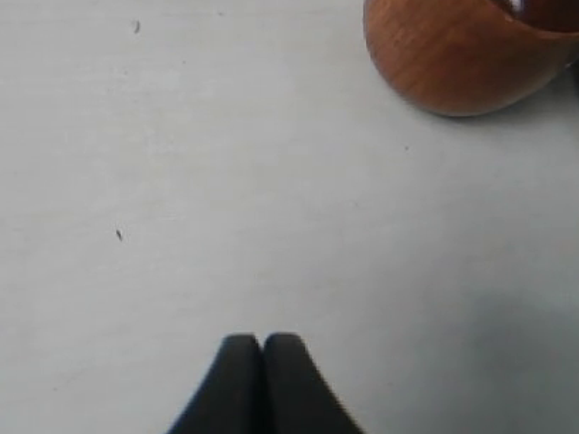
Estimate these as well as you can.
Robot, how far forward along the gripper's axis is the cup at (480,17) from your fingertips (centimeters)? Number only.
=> 11.5
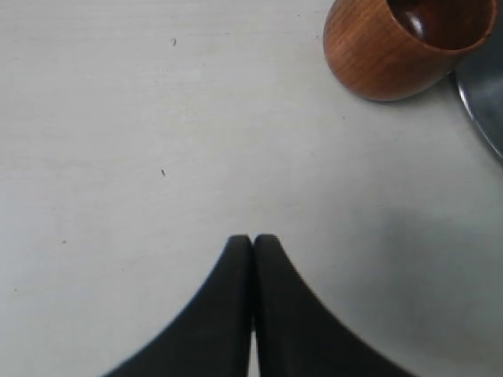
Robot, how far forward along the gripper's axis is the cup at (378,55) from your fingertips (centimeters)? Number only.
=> 12.8
